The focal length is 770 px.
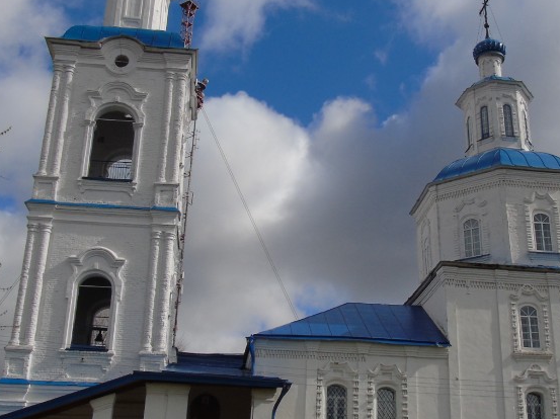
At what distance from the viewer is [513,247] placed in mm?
25348

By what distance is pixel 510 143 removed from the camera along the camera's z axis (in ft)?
95.2

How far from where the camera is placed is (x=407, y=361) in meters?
22.7

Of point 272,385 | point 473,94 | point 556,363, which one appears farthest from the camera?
point 473,94

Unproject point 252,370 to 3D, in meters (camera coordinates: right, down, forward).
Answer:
(-0.78, 4.70, 22.39)

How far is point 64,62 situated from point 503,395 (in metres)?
17.0

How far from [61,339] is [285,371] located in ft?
20.4

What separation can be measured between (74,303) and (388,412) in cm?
949

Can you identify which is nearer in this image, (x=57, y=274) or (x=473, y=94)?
(x=57, y=274)

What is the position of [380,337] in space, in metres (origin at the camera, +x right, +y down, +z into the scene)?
(3.05, 3.89, 23.03)

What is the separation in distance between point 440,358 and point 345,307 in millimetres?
3830

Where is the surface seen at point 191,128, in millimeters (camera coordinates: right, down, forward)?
(-3227, -3016, 28815)

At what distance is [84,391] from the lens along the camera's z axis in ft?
62.0

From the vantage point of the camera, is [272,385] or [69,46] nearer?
[272,385]

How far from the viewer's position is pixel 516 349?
2315cm

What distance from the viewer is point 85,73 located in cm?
2475

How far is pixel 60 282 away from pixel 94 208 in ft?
7.62

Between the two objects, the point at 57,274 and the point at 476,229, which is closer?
the point at 57,274

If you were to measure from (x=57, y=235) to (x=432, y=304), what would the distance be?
11.9 m

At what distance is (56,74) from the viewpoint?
2460 centimetres

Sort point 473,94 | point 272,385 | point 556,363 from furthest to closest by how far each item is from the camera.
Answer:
1. point 473,94
2. point 556,363
3. point 272,385

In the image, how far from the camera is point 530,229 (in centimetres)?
2567

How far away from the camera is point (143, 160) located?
23.7 m
